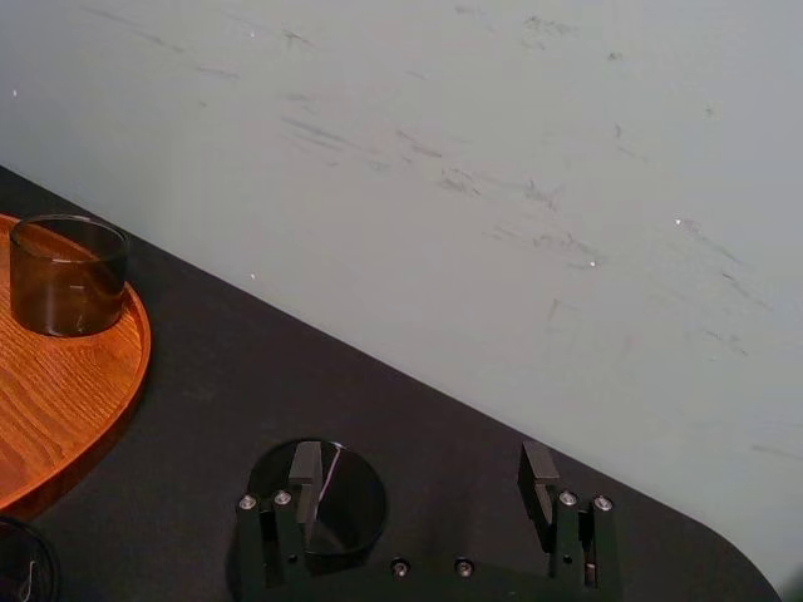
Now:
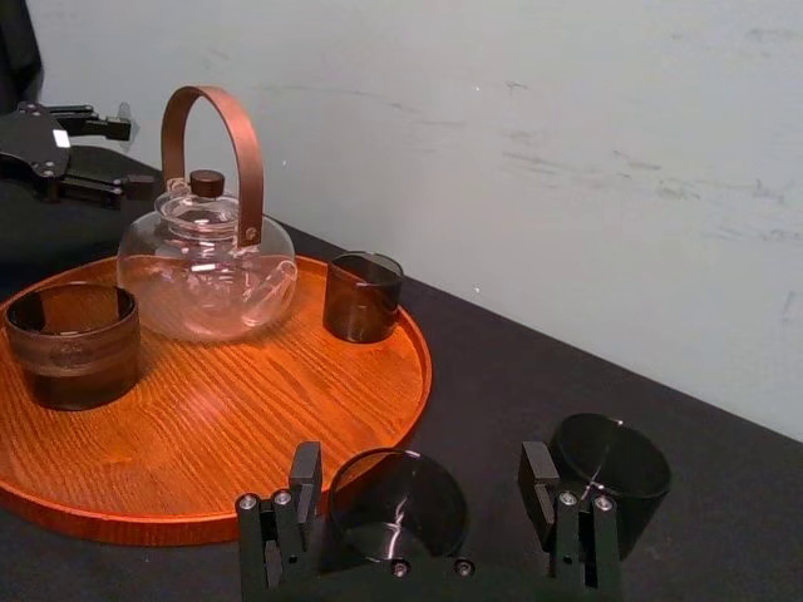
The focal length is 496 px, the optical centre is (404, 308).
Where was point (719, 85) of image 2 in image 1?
[500, 73]
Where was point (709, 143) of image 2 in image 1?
[490, 135]
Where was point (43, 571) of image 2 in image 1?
out of view
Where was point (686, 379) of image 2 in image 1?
[463, 385]
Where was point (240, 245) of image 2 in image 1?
out of view
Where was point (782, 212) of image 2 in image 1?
[552, 217]
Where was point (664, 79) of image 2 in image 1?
[448, 57]
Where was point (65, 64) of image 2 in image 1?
out of view
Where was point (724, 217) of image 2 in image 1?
[501, 217]
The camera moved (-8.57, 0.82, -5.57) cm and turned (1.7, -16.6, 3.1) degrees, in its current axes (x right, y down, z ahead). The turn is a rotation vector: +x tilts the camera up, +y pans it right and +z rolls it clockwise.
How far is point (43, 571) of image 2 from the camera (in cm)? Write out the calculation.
In image 1: out of view, so can't triangulate
Depth by eye ~ 23.1 cm
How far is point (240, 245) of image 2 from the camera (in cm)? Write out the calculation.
In image 1: out of view, so can't triangulate
Depth by eye ~ 36.4 cm
